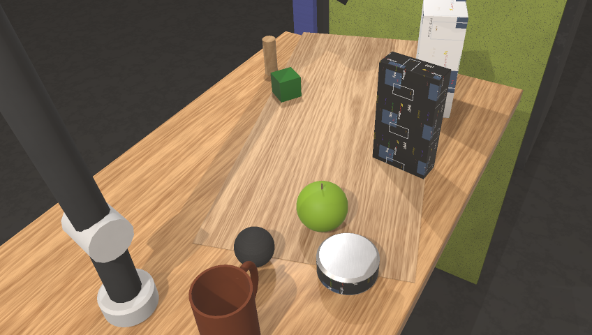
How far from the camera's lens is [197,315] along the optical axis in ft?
1.77

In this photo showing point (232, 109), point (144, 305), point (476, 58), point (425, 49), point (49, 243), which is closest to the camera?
point (144, 305)

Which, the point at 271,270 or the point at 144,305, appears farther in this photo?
the point at 271,270

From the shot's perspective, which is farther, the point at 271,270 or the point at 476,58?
the point at 476,58

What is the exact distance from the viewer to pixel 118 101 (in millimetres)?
2778

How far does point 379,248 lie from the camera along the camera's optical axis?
2.389ft

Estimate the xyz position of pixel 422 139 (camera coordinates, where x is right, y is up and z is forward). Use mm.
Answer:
(197, 44, 787)

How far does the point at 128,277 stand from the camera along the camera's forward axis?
618mm

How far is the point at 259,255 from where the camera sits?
2.224ft

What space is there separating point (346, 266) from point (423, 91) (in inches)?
10.97

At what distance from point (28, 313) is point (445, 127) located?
0.73 metres

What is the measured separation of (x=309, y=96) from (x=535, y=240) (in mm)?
1320

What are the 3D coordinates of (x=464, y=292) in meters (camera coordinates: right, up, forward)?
(0.586, -0.436, 1.763)

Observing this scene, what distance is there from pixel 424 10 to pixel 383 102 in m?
0.19

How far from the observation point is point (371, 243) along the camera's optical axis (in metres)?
0.69

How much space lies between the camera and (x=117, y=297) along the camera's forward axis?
0.63 meters

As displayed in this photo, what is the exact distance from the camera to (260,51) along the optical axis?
1.19 m

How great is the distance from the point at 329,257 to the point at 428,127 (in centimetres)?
25.5

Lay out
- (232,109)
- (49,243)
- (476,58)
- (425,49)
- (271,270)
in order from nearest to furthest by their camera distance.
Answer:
(271,270)
(49,243)
(425,49)
(232,109)
(476,58)

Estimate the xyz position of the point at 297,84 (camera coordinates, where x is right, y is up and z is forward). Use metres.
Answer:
(0.003, 0.167, 1.012)

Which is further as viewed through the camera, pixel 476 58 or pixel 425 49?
pixel 476 58

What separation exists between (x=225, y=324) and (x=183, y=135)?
495mm

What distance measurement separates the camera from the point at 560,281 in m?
1.78
